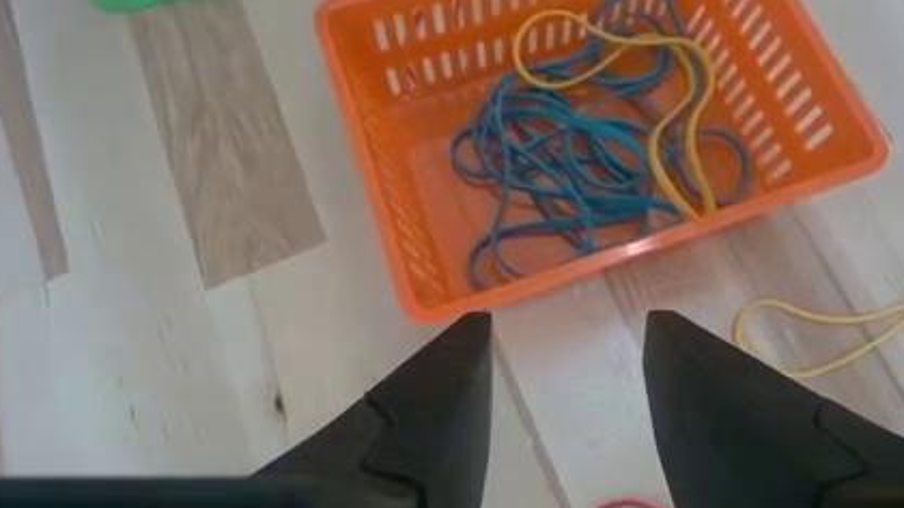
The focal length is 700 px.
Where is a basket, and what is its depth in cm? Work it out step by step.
Pixel: (418, 31)
Edges: (361, 169), (813, 29)
Size in pixels = sqrt((813 - 361)^2 + (169 - 29)^2) = 473 px
Physical size ≈ 15.1 cm
Distance = focal length * physical size / size in pixels = 700 * 15.1 / 473 = 22.3 cm
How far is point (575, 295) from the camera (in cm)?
25.2
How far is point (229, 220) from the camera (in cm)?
26.1
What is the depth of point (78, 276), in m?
0.252
